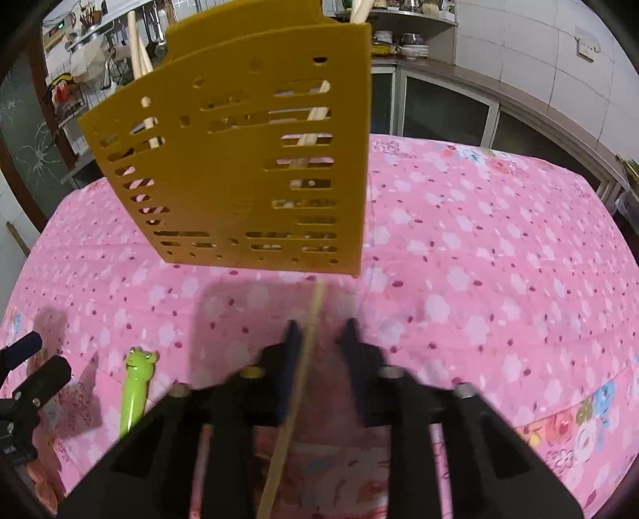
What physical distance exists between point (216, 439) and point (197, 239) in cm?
11.9

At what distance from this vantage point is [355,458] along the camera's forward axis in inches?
3.38

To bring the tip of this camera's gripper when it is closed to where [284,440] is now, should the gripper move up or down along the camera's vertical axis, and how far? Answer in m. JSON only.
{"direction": "down", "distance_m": 0.046}

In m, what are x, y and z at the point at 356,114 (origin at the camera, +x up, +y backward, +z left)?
(0.052, -0.075, -0.013)

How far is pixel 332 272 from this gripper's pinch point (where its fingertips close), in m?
0.037

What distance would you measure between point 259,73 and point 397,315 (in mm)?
130

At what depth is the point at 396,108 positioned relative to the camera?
1.039 metres

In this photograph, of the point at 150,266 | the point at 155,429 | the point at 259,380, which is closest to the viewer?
the point at 155,429

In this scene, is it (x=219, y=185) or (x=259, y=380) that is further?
(x=219, y=185)

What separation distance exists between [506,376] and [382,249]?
0.113 meters

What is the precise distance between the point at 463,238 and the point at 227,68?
17.4 centimetres

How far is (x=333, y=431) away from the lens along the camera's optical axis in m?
0.095

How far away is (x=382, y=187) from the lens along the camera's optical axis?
0.641 ft

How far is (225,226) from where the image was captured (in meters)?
0.127

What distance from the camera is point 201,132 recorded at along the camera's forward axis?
82mm

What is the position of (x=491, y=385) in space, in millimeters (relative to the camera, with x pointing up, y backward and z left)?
(-66, -96, -93)

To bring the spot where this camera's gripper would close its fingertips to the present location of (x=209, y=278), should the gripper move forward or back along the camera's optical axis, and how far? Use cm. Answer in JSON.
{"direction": "forward", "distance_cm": 2.5}

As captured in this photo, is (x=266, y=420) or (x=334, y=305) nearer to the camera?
(x=266, y=420)

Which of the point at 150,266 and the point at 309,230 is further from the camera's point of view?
the point at 150,266

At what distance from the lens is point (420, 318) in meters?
0.126

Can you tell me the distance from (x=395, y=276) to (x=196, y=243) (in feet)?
0.418

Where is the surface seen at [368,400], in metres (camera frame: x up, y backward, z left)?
(-0.044, -0.069, -0.015)

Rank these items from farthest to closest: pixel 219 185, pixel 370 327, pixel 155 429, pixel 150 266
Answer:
pixel 150 266 > pixel 370 327 > pixel 219 185 > pixel 155 429

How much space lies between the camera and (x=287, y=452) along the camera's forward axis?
8.9 centimetres

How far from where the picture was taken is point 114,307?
14.2cm

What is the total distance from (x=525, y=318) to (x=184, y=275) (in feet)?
0.774

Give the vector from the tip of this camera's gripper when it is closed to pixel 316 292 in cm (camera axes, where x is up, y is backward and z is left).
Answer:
(1.9, -1.3, 0.3)
